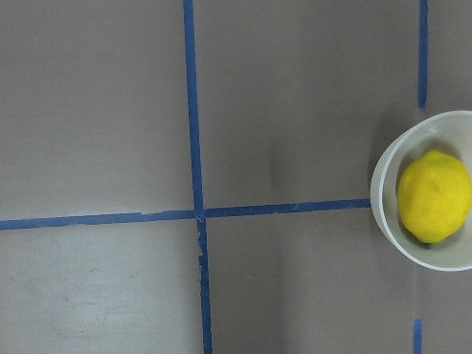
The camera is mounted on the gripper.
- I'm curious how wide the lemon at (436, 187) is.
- 79 mm
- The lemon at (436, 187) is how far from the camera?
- 425 mm
